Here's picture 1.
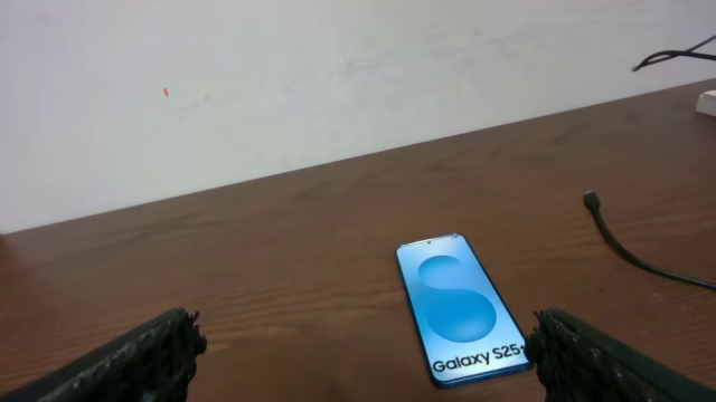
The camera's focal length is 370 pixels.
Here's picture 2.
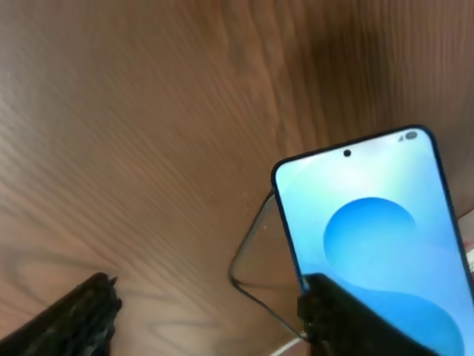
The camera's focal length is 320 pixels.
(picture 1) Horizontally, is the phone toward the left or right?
right
